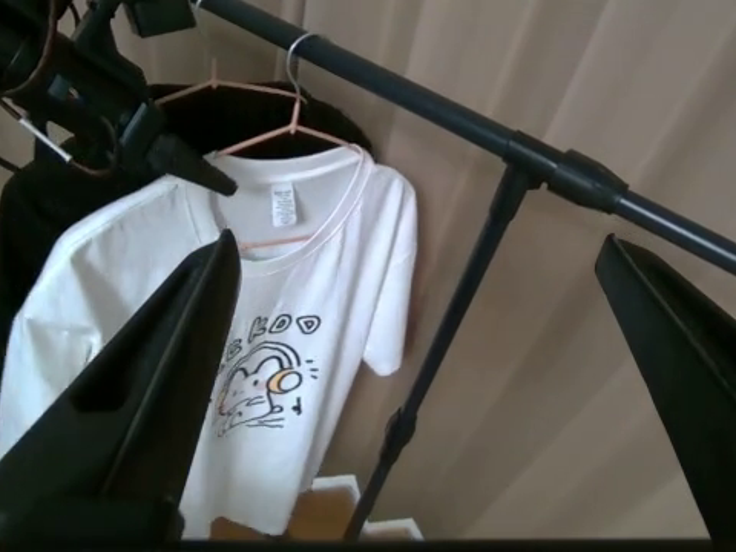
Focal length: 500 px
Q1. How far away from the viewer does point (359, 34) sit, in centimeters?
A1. 63.4 centimeters

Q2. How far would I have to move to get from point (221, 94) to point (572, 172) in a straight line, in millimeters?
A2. 356 millimeters

